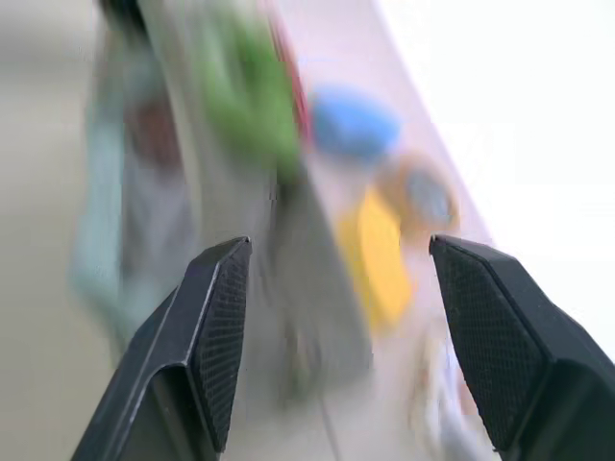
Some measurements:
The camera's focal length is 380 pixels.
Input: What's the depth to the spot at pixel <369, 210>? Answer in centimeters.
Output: The camera sees the spot at pixel <369, 210> at a depth of 37.7 cm.
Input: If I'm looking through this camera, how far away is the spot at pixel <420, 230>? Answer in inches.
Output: The estimated depth of the spot at pixel <420, 230> from the camera is 17.8 in.
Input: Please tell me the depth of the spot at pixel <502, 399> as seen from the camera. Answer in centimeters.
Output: Relative to the camera, the spot at pixel <502, 399> sits at a depth of 6.6 cm.
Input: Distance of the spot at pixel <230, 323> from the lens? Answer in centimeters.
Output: Looking through the camera, the spot at pixel <230, 323> is about 7.7 cm away.
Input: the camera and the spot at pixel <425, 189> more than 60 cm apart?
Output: Nope
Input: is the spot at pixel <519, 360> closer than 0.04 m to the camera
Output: Nope
